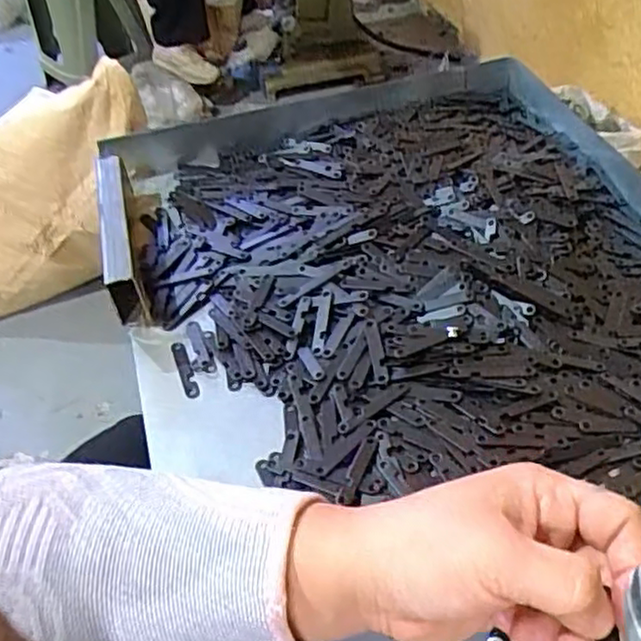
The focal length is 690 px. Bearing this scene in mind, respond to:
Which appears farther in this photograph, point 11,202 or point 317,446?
point 11,202

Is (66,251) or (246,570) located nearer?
(246,570)

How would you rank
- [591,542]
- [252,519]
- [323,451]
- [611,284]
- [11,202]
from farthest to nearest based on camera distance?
1. [11,202]
2. [611,284]
3. [323,451]
4. [252,519]
5. [591,542]

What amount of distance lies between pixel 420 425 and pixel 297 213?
227mm

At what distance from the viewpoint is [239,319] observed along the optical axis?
1.599 ft

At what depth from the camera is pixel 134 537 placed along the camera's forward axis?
29.9 centimetres

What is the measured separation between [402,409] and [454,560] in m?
0.179

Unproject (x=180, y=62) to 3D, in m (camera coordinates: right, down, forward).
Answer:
(-0.454, -0.844, 2.396)

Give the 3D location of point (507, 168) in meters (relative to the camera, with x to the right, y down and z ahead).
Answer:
(0.151, -0.123, 0.559)

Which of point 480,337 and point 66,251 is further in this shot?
point 66,251

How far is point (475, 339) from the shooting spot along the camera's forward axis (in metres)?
0.438

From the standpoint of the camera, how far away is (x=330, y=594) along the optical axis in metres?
0.264

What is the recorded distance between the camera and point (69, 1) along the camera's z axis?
7.954 feet

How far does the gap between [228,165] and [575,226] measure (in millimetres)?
312

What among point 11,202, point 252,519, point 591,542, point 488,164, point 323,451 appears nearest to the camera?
point 591,542

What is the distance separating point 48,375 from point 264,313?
1.309 m

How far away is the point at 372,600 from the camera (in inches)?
10.16

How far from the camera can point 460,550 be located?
239 millimetres

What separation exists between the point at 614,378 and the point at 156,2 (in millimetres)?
2394

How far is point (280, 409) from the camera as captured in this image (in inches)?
17.05

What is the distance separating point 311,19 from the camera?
2457 millimetres

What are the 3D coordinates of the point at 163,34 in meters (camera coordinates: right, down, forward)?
(-0.525, -0.964, 2.477)

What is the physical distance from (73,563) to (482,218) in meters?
0.362
